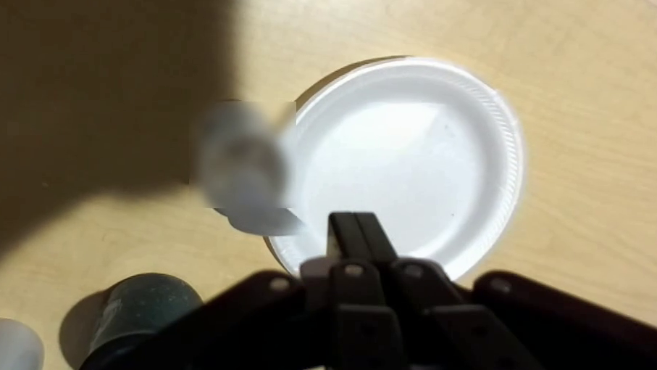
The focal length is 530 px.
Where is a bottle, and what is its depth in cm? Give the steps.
Location: (243, 162)
Opposite edges: (197, 181), (287, 161)
Size in pixels = √((287 − 197)² + (181 − 161)²) = 92 px
Physical size ≈ 5.7 cm
Depth = focal length × physical size / size in pixels = 530 × 5.7 / 92 = 32.8 cm
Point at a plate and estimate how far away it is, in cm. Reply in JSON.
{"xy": [402, 166], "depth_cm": 44.4}
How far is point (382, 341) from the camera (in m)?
0.094
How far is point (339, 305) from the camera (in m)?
0.107
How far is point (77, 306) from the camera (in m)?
0.460
